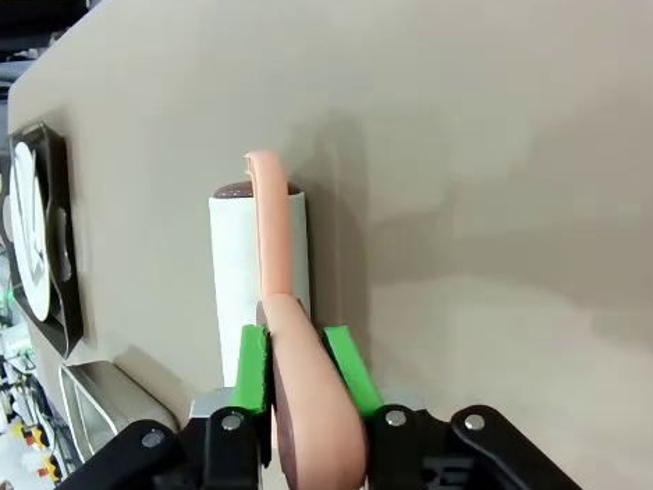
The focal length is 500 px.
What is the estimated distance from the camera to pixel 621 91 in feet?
0.442

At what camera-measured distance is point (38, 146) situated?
58.6cm

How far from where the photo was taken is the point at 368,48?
20.4 centimetres

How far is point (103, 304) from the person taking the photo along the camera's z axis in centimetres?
48.7

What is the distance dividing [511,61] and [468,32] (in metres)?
0.021

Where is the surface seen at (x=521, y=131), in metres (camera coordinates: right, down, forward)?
(0.068, -0.039, 0.163)

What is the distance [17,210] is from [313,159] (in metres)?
0.675

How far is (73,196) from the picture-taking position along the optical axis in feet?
1.708

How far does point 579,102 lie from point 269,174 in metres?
0.110

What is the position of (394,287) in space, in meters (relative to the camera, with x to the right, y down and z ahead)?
(0.029, 0.018, 0.213)

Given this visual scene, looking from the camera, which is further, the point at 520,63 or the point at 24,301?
the point at 24,301

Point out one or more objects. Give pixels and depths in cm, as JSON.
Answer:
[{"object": "table", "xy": [529, 102], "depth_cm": 15.8}, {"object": "lint roller", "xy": [238, 262], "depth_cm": 20.6}]

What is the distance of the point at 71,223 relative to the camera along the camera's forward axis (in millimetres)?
533

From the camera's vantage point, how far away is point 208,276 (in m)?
0.321

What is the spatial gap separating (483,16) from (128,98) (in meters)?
0.310

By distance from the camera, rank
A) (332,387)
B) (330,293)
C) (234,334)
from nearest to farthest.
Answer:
(332,387) < (234,334) < (330,293)

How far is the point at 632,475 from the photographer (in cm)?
14.4

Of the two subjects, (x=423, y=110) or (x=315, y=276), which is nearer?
(x=423, y=110)
